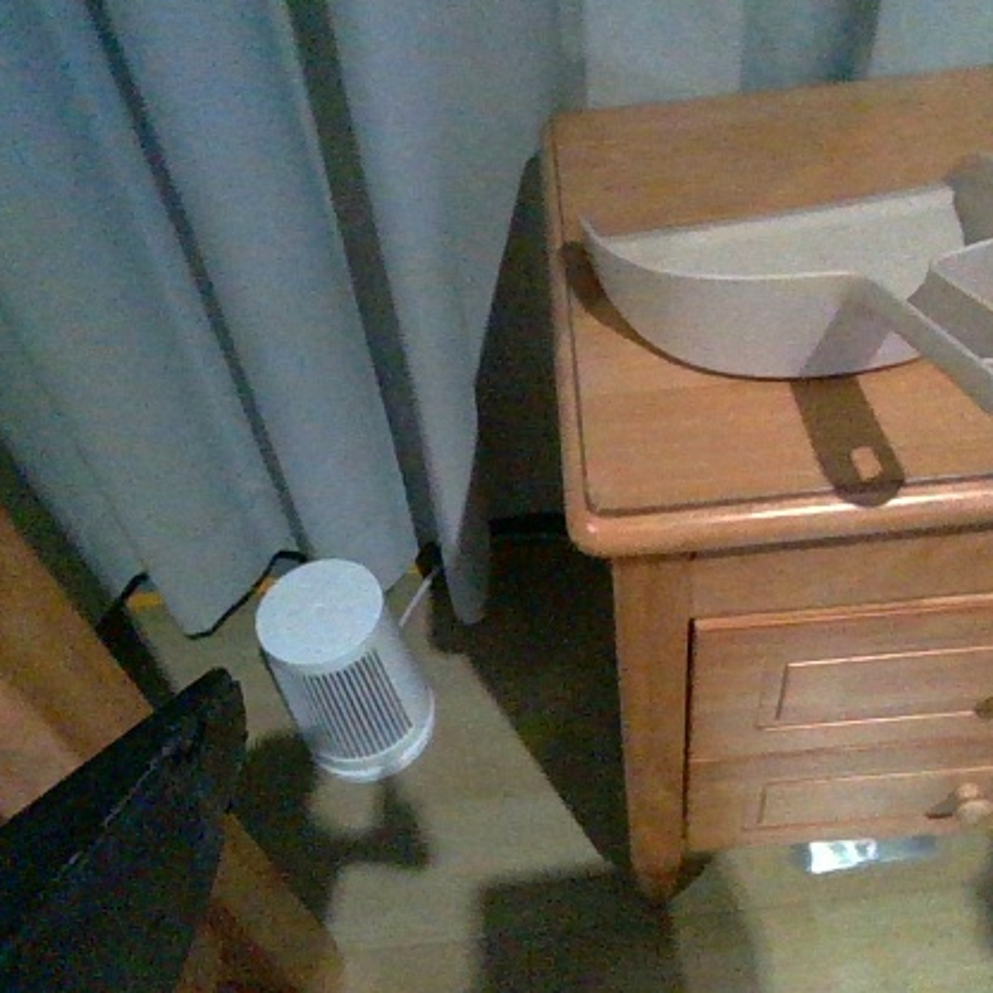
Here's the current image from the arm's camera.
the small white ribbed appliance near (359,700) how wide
roughly 11.0 centimeters
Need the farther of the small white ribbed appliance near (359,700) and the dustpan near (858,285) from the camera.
the small white ribbed appliance
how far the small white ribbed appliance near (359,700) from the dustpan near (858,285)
roughly 55.6 centimeters
